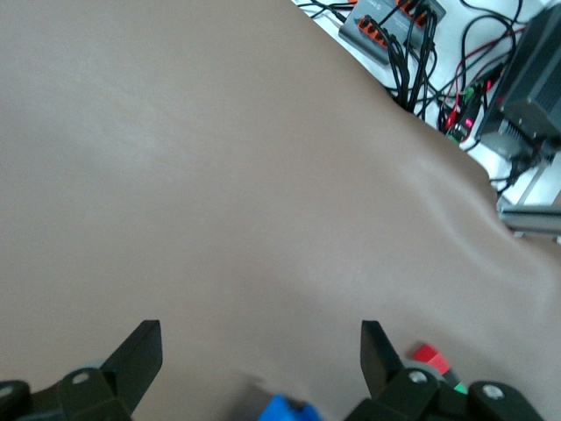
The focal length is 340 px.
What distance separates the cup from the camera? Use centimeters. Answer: I don't see any cup in this image.
I'd like the distance from the camera to the surface at (301,312). Use centimeters. Answer: about 51.6 cm
